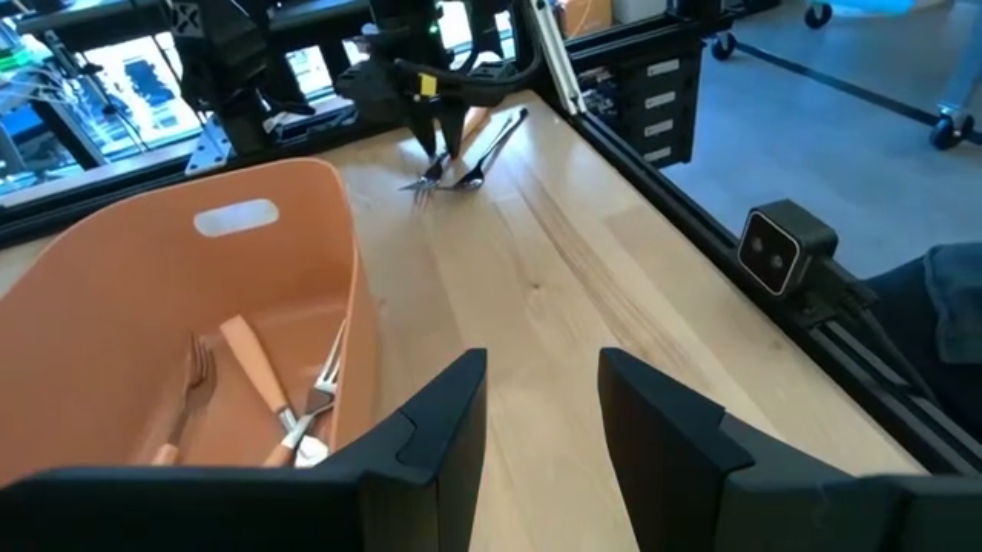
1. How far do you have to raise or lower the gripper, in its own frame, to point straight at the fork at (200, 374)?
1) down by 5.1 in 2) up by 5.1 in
1)
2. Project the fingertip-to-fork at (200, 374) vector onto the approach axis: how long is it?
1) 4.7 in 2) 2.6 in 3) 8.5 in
3)
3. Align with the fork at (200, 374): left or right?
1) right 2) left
2)
